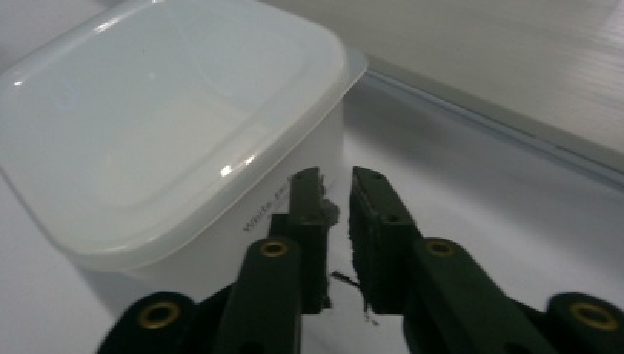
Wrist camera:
(1) Say which is nearer to the lens: point (x=14, y=280) or point (x=0, y=19).
Solution: point (x=14, y=280)
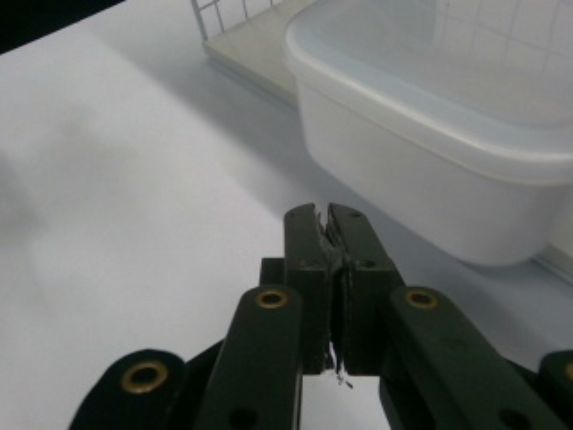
(2) Say which is nearer to the lens: the tub at (x=457, y=153) or point (x=534, y=283).
Solution: tub at (x=457, y=153)
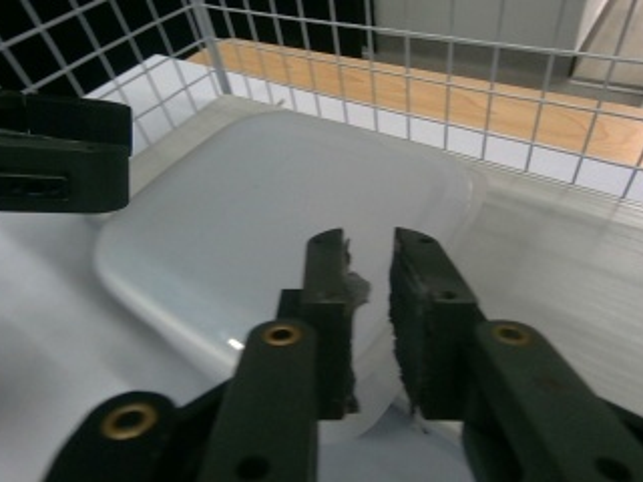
(3) Say which is nearer to the lens: the container at (x=280, y=219) or point (x=280, y=95).
Solution: container at (x=280, y=219)
